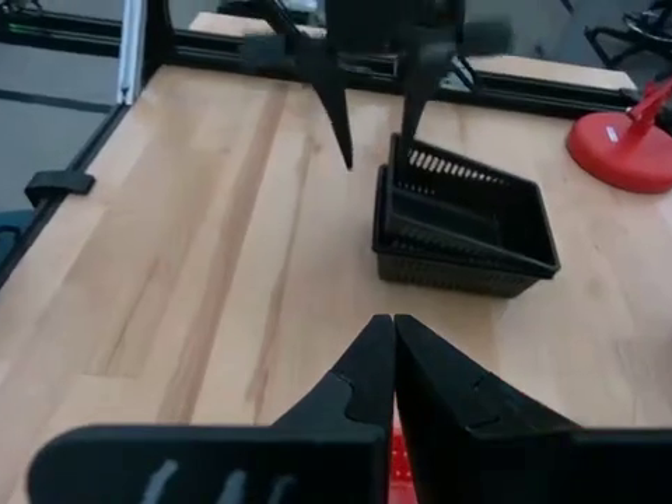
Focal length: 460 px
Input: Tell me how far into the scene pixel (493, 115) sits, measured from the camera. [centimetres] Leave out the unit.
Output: 62.6
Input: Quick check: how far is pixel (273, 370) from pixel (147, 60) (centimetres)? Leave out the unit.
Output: 47.4
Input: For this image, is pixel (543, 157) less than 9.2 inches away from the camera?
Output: no
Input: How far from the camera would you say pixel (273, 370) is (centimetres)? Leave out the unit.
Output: 34.9
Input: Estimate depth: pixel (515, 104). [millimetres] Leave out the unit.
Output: 634
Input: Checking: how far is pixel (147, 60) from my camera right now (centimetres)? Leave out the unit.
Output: 60.7
